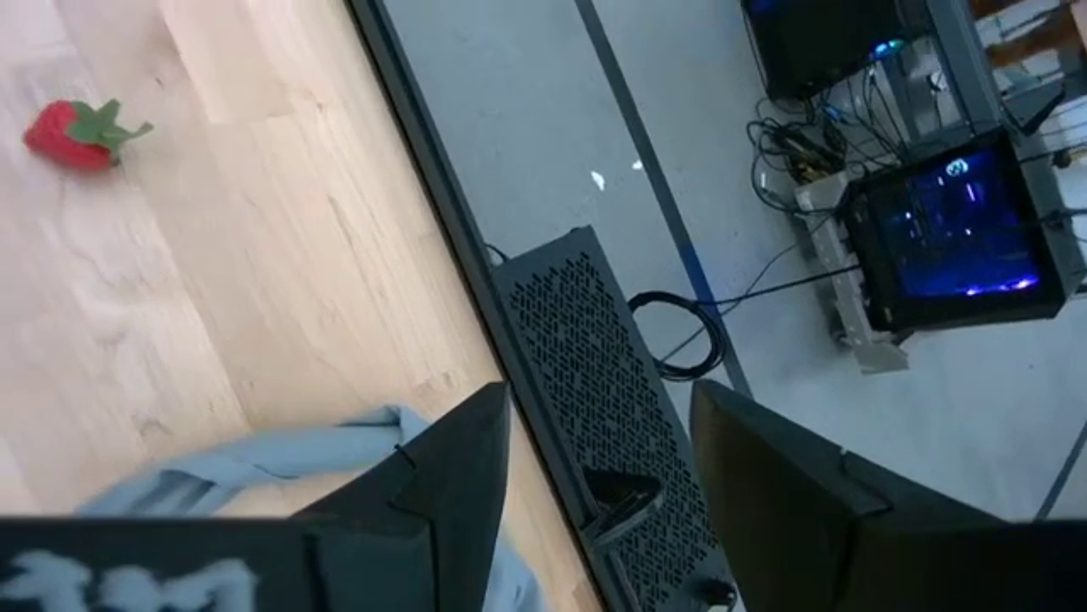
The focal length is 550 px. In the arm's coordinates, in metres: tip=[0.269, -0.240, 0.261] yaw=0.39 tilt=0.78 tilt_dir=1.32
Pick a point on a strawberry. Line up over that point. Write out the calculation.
Strawberry: pixel (77, 135)
Going straight down, the gripper lands at: (342, 431)
Error right in the picture ≈ -0.143 m
Error up in the picture ≈ 0.142 m
Picture right, in the arm's axes = (cos(yaw), sin(yaw)) = (cos(0.39), sin(0.39)) = (0.925, 0.380)
Picture up, in the arm's axes = (-sin(yaw), cos(yaw)) = (-0.380, 0.925)
Move = error right * picture right + error up * picture up = -0.143 * (0.925, 0.380) + 0.142 * (-0.380, 0.925) = (-0.186, 0.077) m
Target = tip + move = (0.269, -0.240) + (-0.186, 0.077) = (0.083, -0.163) m
Length of the move = sqrt((-0.186)^2 + 0.077^2) = 0.201 m
Lined up already (within 0.02 m)? 0.201 >= 0.02, so no
